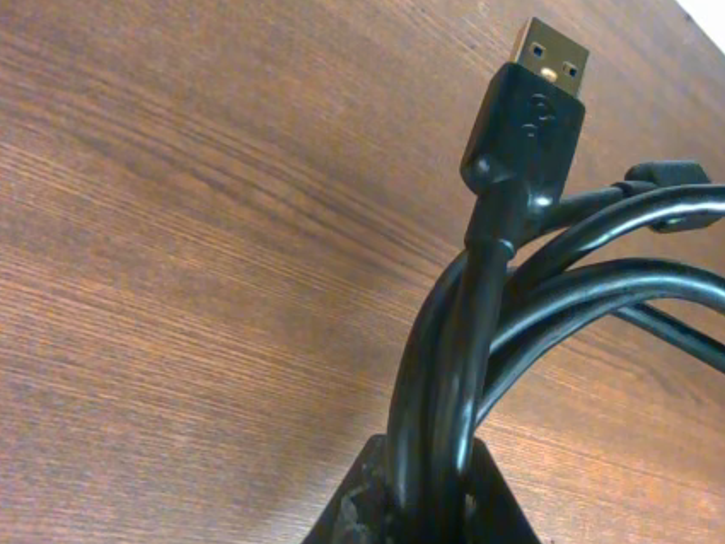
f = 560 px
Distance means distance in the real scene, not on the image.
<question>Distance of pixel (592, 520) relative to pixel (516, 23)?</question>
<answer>about 385 millimeters</answer>
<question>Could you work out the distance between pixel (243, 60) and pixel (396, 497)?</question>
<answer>about 279 millimeters</answer>
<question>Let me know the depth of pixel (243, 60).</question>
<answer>about 306 millimeters</answer>
